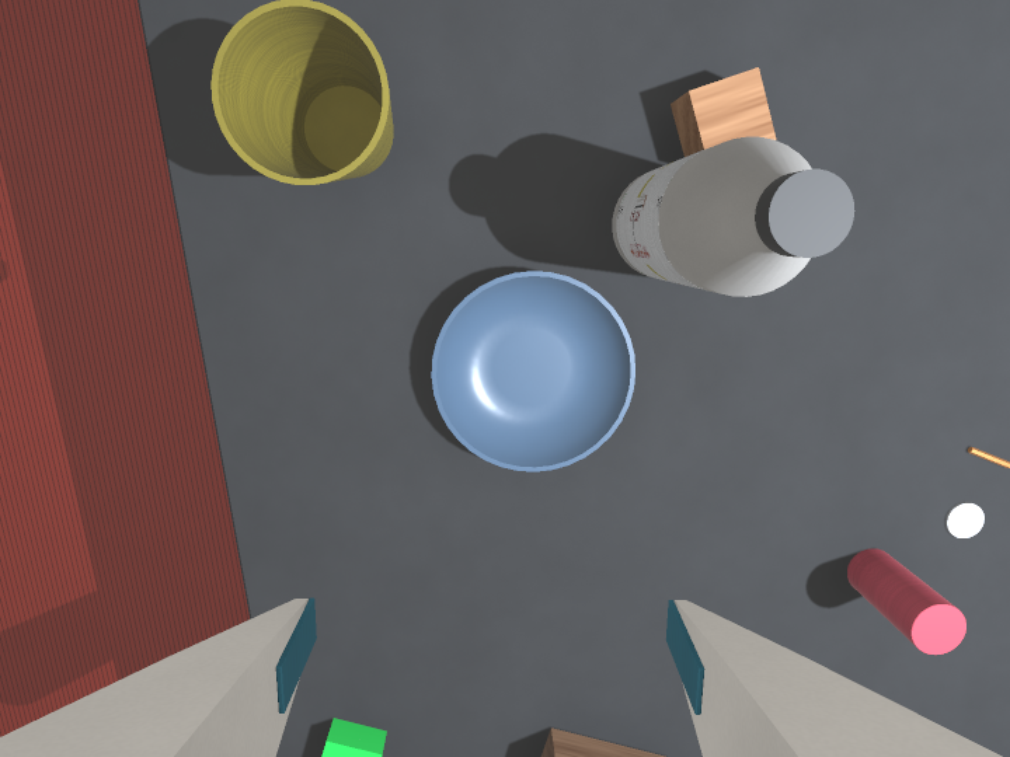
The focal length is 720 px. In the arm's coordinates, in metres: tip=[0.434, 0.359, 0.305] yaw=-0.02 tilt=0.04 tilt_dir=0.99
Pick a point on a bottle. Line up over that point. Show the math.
Bottle: pixel (732, 217)
Where the gripper would land: (487, 364)
Error right in the picture ≈ 0.093 m
Error up in the picture ≈ 0.087 m
Picture right, in the arm's axes = (cos(yaw), sin(yaw)) = (cos(-0.02), sin(-0.02)) = (1.000, -0.020)
Picture up, in the arm's axes = (-sin(yaw), cos(yaw)) = (0.020, 1.000)
Move = error right · picture right + error up · picture up = 0.093 · (1.000, -0.020) + 0.087 · (0.020, 1.000) = (0.095, 0.085) m
Goal = tip + move = (0.434, 0.359) + (0.095, 0.085) = (0.529, 0.444) m
Distance to move = √(0.095² + 0.085²) = 0.127 m
Lined up already (within 0.02 m)? 0.127 ≥ 0.02, so no
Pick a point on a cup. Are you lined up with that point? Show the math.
Cup: pixel (303, 94)
Where the gripper would land: (487, 364)
Error right in the picture ≈ -0.105 m
Error up in the picture ≈ 0.158 m
Picture right, in the arm's axes = (cos(yaw), sin(yaw)) = (cos(-0.02), sin(-0.02)) = (1.000, -0.020)
Picture up, in the arm's axes = (-sin(yaw), cos(yaw)) = (0.020, 1.000)
Move = error right · picture right + error up · picture up = -0.105 · (1.000, -0.020) + 0.158 · (0.020, 1.000) = (-0.102, 0.160) m
Goal = tip + move = (0.434, 0.359) + (-0.102, 0.160) = (0.332, 0.519) m
Distance to move = √((-0.102)² + 0.160²) = 0.190 m
Lined up (within 0.02 m)? 0.190 ≥ 0.02, so no
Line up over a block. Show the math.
Block: pixel (723, 112)
Where the gripper would land: (487, 364)
Error right in the picture ≈ 0.130 m
Error up in the picture ≈ 0.148 m
Picture right, in the arm's axes = (cos(yaw), sin(yaw)) = (cos(-0.02), sin(-0.02)) = (1.000, -0.020)
Picture up, in the arm's axes = (-sin(yaw), cos(yaw)) = (0.020, 1.000)
Move = error right · picture right + error up · picture up = 0.130 · (1.000, -0.020) + 0.148 · (0.020, 1.000) = (0.133, 0.145) m
Goal = tip + move = (0.434, 0.359) + (0.133, 0.145) = (0.567, 0.504) m
Distance to move = √(0.133² + 0.145²) = 0.197 m
Lined up already (within 0.02 m)? 0.197 ≥ 0.02, so no
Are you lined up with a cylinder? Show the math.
Cylinder: pixel (906, 602)
Where the gripper would land: (487, 364)
Error right in the picture ≈ 0.253 m
Error up in the picture ≈ -0.135 m
Picture right, in the arm's axes = (cos(yaw), sin(yaw)) = (cos(-0.02), sin(-0.02)) = (1.000, -0.020)
Picture up, in the arm's axes = (-sin(yaw), cos(yaw)) = (0.020, 1.000)
Move = error right · picture right + error up · picture up = 0.253 · (1.000, -0.020) + (-0.135) · (0.020, 1.000) = (0.250, -0.140) m
Goal = tip + move = (0.434, 0.359) + (0.250, -0.140) = (0.684, 0.219) m
Distance to move = √(0.250² + (-0.140)²) = 0.287 m
Lined up (within 0.02 m)? 0.287 ≥ 0.02, so no
